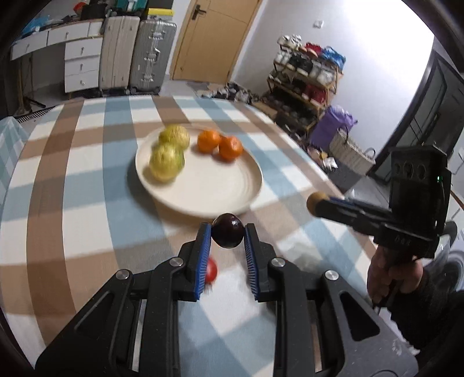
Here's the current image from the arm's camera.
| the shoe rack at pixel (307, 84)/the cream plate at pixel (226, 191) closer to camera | The cream plate. |
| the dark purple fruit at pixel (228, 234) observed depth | 12 cm. |
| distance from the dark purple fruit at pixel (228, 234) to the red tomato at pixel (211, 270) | 7 cm. |
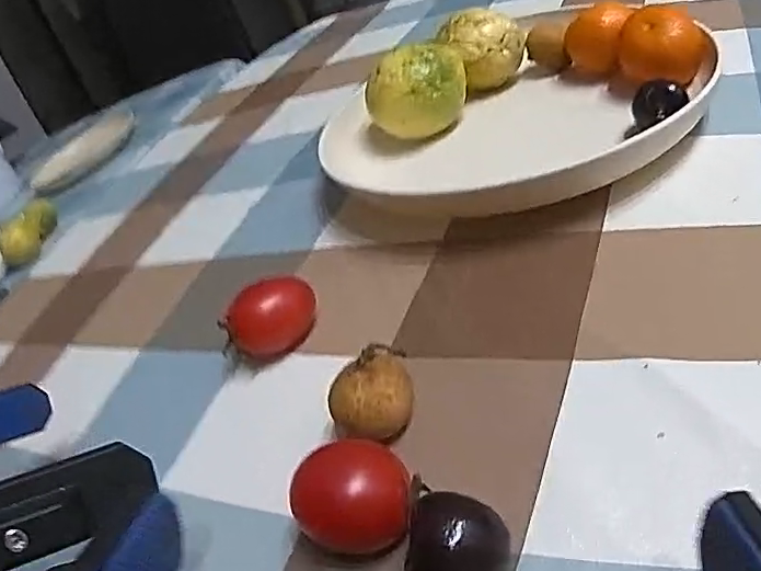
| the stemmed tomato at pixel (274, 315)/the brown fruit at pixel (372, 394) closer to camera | The brown fruit. |
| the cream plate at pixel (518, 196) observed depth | 24 cm. |
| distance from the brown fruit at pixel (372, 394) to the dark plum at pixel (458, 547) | 6 cm. |
